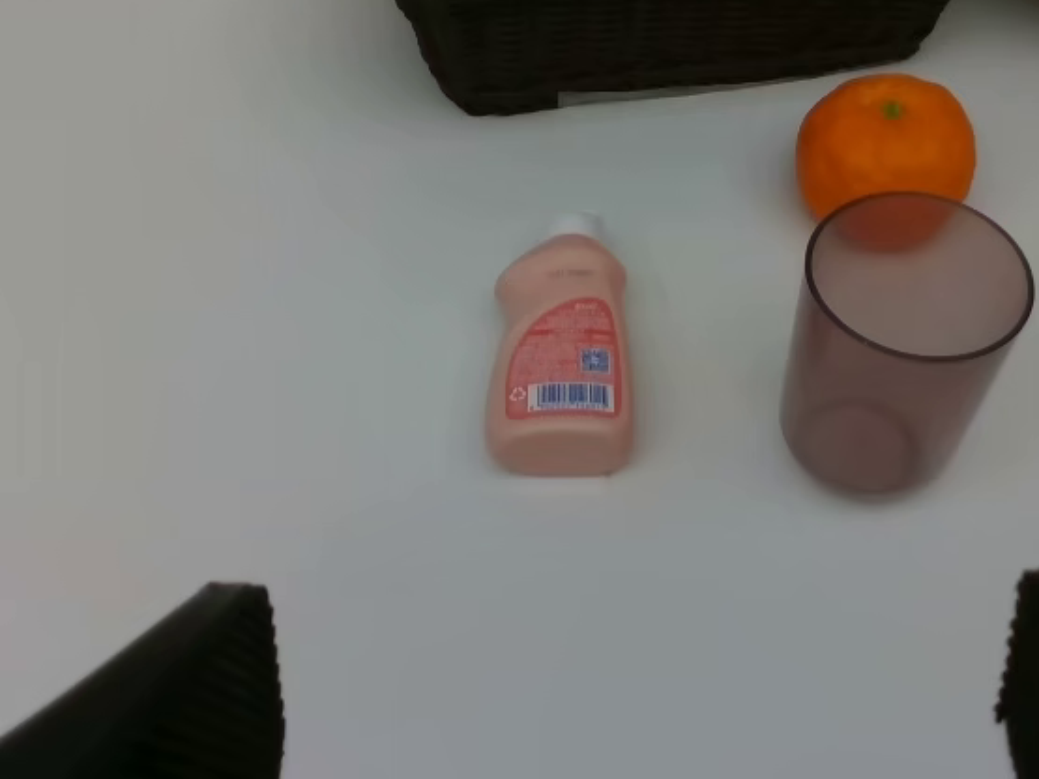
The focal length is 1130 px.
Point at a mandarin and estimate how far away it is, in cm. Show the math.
Location: (884, 141)
Edge pixels: (795, 154), (971, 130)
Apparent size = √((971 − 795)² + (154 − 130)²) = 178 px
Physical size ≈ 7.2 cm
Depth = focal length × physical size / apparent size = 1130 × 7.2 / 178 = 45.7 cm
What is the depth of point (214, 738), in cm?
10.4
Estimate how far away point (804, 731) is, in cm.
36.4
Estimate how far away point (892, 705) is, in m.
0.370
